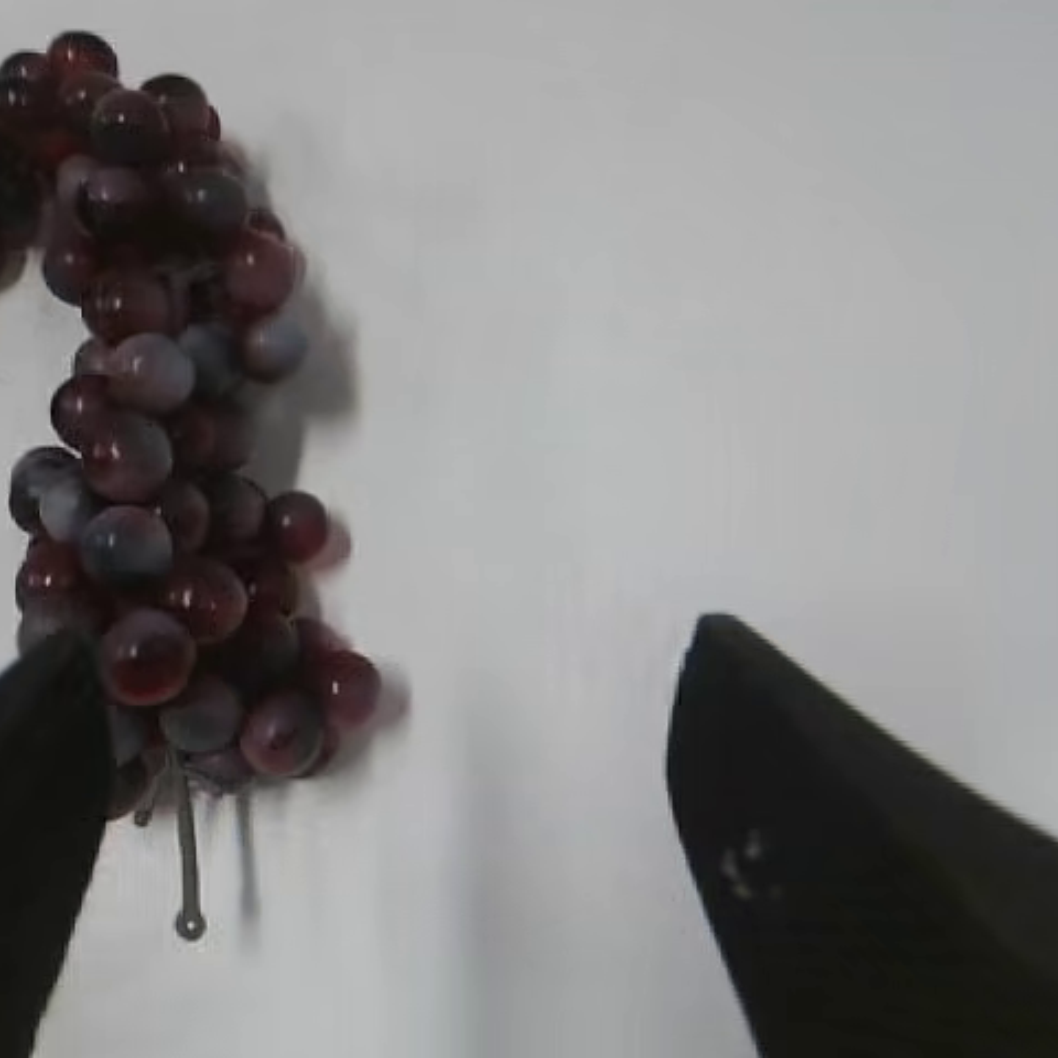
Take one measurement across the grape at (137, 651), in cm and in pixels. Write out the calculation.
Physical span ≈ 1.9 cm
Opposite edges: (112, 625), (177, 691)
Span in pixels = √((177 − 112)² + (691 − 625)²) = 93 px
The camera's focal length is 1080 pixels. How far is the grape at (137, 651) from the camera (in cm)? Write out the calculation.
Depth = focal length × physical span ÷ span in pixels = 1080 × 1.9 ÷ 93 = 22.1 cm
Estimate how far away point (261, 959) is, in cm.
26.7
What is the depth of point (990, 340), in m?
0.286
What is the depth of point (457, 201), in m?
0.305
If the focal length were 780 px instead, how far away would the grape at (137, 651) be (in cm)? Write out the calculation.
Depth = focal length × physical span ÷ span in pixels = 780 × 1.9 ÷ 93 = 15.9 cm
